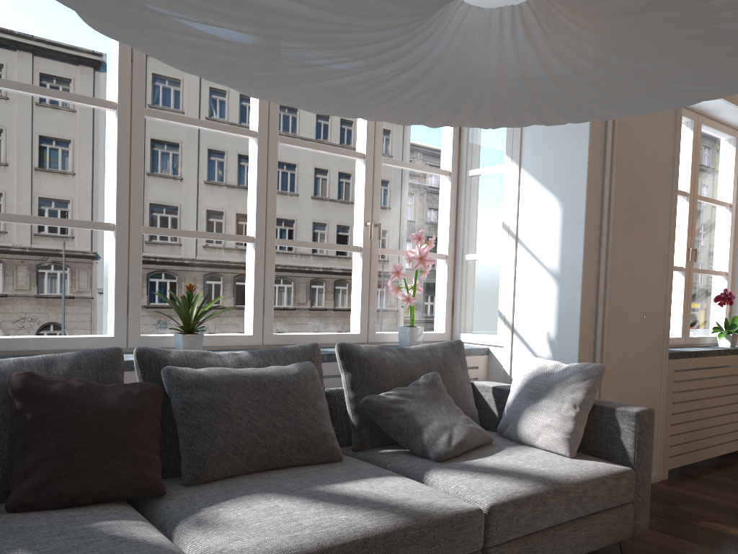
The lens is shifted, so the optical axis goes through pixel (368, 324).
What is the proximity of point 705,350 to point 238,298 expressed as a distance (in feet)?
162

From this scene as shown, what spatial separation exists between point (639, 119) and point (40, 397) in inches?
133

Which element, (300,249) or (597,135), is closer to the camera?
(597,135)

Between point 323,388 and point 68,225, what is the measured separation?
51.0 inches

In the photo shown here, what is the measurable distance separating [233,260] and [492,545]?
5120 cm

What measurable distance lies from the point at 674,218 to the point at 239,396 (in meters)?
2.98

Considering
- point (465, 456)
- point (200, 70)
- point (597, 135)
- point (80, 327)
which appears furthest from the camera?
point (80, 327)

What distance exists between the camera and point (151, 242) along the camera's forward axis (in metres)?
50.9

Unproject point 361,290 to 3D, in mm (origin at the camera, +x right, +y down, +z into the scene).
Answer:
(-44, -200, 3685)

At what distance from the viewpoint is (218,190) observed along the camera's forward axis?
51.4 meters

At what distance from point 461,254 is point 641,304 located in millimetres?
1113

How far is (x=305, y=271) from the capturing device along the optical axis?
52.2 metres

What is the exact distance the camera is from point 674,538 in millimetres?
3038

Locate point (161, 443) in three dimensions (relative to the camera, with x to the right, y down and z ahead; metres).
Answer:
(-0.75, 0.42, 2.29)

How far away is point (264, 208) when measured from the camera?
10.7 feet

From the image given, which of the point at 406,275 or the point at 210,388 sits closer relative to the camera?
the point at 210,388

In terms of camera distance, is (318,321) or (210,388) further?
(318,321)

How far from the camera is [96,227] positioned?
9.15 feet

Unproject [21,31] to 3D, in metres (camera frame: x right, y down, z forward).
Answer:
(-13.16, -11.12, 24.16)

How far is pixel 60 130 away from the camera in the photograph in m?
50.7

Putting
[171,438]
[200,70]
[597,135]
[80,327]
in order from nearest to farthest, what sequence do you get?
[200,70] < [171,438] < [597,135] < [80,327]

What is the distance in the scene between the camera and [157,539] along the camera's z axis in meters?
1.72

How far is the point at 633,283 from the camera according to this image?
3.71 metres
